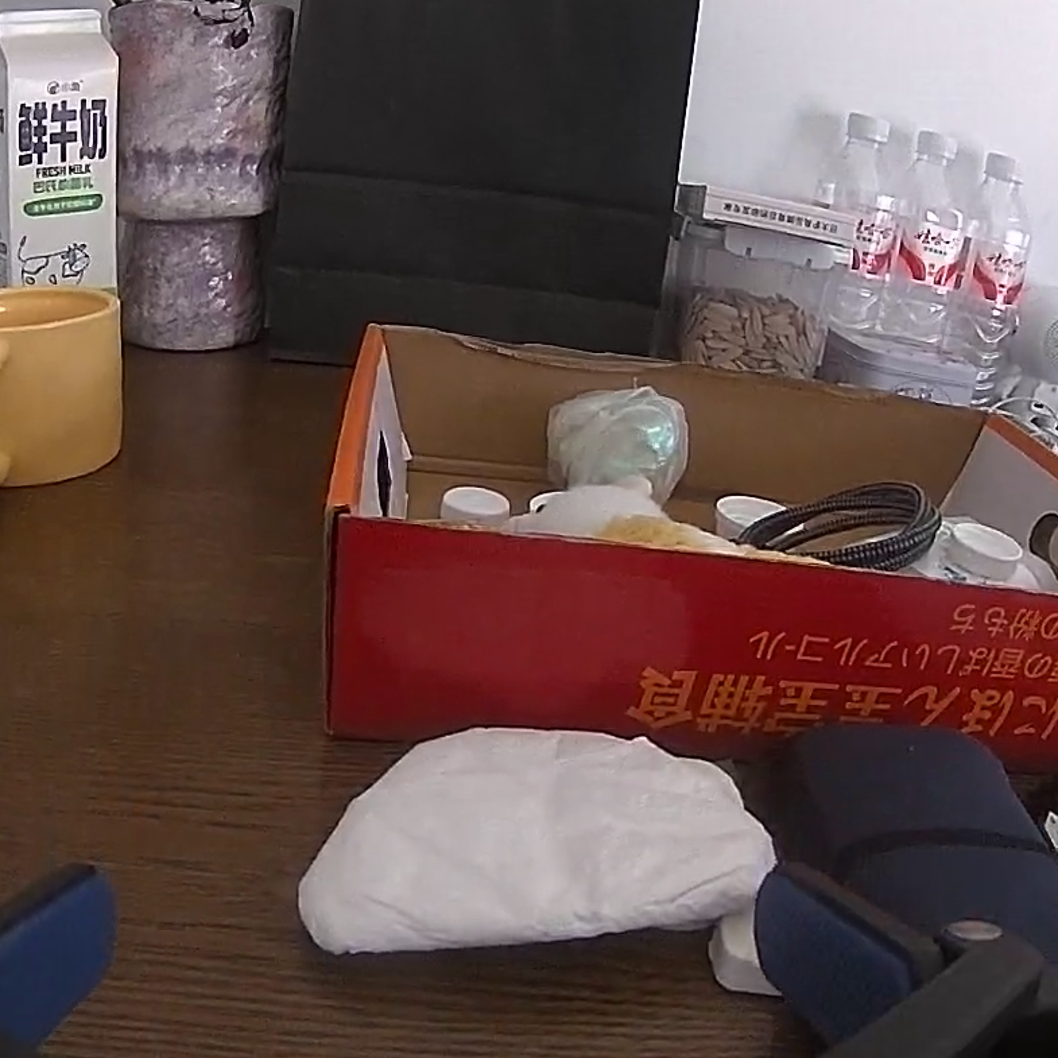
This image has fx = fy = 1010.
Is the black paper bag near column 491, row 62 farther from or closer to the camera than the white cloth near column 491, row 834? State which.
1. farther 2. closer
1
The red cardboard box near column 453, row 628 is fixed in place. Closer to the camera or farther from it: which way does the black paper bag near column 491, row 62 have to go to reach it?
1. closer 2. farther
1
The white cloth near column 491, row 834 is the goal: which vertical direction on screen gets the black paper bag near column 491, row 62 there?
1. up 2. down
2
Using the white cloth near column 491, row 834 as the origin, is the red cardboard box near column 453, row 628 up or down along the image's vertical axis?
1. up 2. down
1
